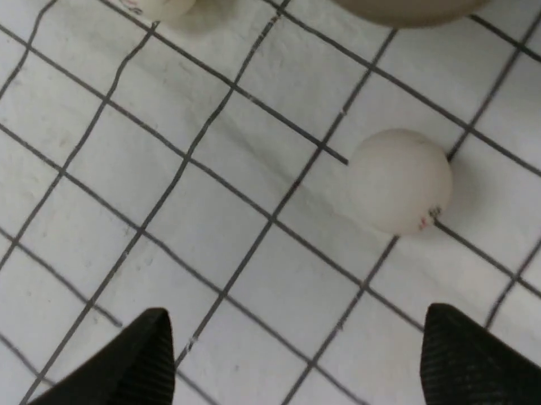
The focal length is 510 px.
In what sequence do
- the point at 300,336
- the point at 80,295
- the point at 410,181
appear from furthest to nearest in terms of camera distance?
the point at 80,295, the point at 300,336, the point at 410,181

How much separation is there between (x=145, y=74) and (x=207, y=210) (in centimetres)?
7.1

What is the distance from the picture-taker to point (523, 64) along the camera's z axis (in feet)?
0.689

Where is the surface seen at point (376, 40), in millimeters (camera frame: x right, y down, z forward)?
(45, -70, 221)

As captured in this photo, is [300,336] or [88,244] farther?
[88,244]

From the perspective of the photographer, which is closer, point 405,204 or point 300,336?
point 405,204

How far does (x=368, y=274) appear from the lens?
0.695 feet

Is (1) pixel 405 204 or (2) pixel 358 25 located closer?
(1) pixel 405 204

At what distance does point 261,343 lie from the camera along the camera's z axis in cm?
21.8

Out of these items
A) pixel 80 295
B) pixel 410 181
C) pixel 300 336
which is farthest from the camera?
pixel 80 295

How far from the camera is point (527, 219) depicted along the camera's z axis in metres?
0.204

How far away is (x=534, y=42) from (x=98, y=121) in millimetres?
194

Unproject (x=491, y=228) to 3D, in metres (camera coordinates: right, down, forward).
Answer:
(0.089, 0.011, 0.206)

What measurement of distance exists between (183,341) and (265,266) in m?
0.049

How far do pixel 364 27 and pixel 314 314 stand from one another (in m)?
0.125

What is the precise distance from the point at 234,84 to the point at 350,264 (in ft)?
0.313

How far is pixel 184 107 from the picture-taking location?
0.235 m

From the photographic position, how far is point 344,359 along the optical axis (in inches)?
8.27

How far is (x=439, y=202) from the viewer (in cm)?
19.4

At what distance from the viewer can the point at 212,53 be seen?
0.235 meters

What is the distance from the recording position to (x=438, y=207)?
0.639 ft

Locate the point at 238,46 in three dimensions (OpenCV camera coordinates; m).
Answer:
(-0.014, -0.071, 0.233)

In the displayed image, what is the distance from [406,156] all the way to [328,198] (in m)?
0.039
